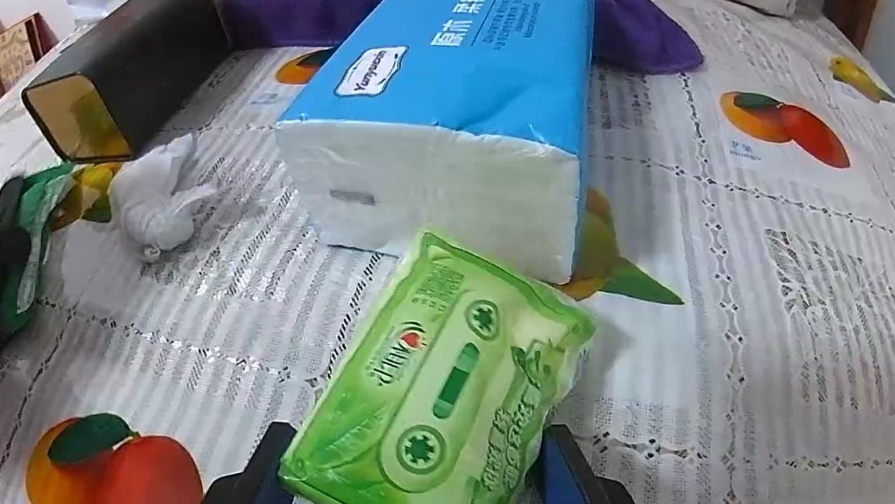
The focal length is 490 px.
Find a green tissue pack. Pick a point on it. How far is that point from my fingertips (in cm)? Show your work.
Where the fingertips would meet: pixel (423, 442), depth: about 12.9 cm
Green tissue pack: pixel (419, 443), depth: about 9.7 cm
Ahead = object depth - fingertip depth = 9.7 - 12.9 = -3.2 cm
Right of the fingertips: about -0.1 cm
Down from the fingertips: about -0.9 cm
Total distance = sqrt(ahead^2 + right^2 + down^2) = sqrt((-3.2)^2 + (-0.1)^2 + (-0.9)^2) = 3.3 cm
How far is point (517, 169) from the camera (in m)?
0.119
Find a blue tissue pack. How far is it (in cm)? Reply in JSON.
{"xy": [446, 118], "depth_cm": 11.8}
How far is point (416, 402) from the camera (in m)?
0.101
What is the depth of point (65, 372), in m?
0.153
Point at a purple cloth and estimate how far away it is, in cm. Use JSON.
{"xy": [635, 36], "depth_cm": 20.8}
